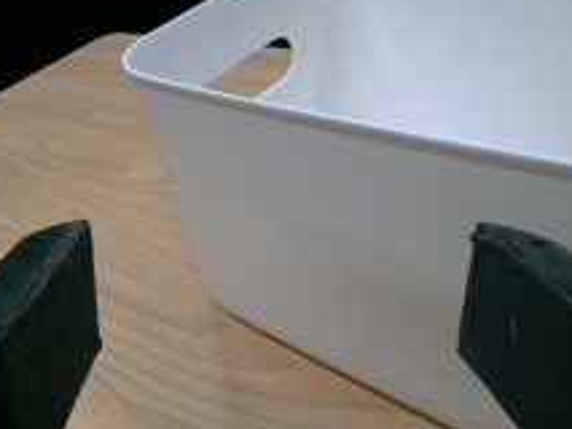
| the spot at 151,266 distance from viewpoint | 36.6 cm |
| range the spot at 261,194 to the spot at 328,49 | 17.4 cm |
| the spot at 138,146 to the spot at 425,159 dist | 37.7 cm |
